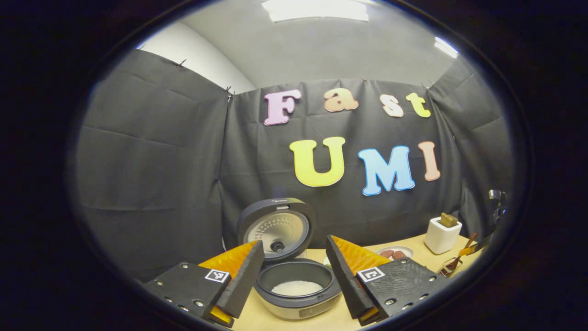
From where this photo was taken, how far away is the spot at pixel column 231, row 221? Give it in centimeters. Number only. 90.4
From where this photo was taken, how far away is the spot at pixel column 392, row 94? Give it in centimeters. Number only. 87.9
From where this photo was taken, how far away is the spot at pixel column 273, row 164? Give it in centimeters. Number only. 94.3
